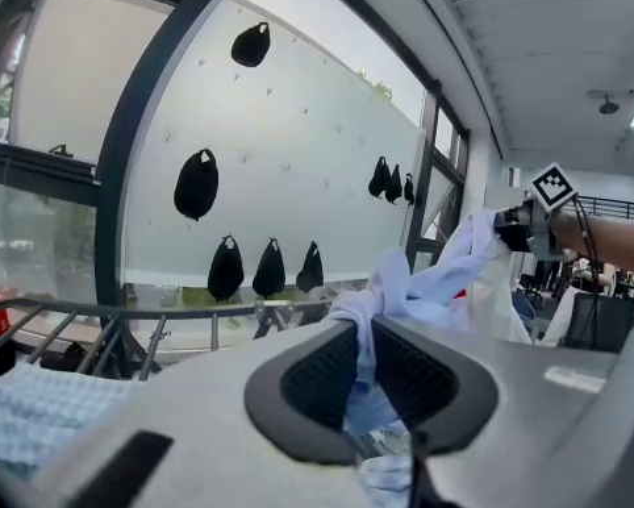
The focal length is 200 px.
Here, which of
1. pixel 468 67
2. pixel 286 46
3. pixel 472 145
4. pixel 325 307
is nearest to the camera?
pixel 325 307

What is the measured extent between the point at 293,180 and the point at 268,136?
223mm

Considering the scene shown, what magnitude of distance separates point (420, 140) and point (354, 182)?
79.9 centimetres

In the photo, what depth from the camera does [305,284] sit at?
40.26 inches

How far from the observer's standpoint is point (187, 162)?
2.070ft

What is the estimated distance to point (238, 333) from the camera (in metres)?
0.998

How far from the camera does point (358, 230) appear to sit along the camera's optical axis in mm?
1159

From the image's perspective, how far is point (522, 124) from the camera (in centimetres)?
128.3

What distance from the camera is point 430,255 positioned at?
199.6 centimetres

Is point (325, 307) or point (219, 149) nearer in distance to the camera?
point (325, 307)

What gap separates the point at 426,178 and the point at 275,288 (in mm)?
1316

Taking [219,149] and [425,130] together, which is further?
[425,130]

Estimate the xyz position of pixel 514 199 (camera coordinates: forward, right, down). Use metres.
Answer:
(1.298, 1.922, -0.472)

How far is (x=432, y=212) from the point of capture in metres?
1.669

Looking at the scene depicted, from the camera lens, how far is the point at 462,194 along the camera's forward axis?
175.6 cm

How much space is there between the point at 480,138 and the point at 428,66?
45.22 inches

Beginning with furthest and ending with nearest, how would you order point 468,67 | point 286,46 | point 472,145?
1. point 472,145
2. point 468,67
3. point 286,46

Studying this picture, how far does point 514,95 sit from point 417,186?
5.452 ft

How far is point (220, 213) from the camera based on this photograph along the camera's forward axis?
29.47 inches

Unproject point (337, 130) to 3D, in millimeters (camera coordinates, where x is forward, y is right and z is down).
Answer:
(895, 86, -631)

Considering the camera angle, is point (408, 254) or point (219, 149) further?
point (408, 254)

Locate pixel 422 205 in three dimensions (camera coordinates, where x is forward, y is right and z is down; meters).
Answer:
(1.335, 0.803, -0.355)

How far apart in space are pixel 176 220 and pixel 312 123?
0.712 m
